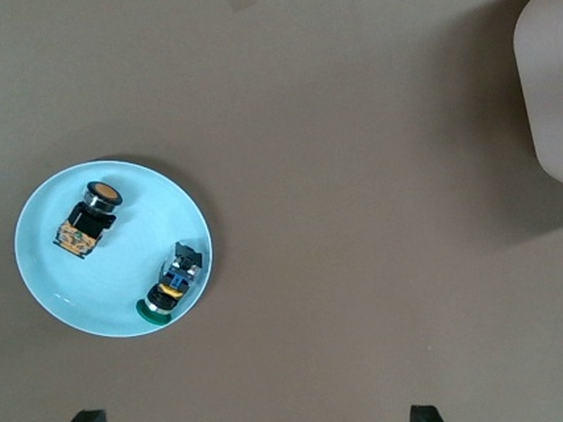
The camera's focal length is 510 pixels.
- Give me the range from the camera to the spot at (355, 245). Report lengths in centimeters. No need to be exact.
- 54 cm.
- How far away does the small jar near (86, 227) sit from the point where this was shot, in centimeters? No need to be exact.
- 48 cm.
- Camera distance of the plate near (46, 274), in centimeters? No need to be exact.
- 52 cm.
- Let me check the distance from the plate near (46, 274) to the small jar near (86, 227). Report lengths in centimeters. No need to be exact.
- 8 cm.
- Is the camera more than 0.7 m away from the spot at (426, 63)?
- No.
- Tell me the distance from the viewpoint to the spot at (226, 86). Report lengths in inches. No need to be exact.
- 19 in.
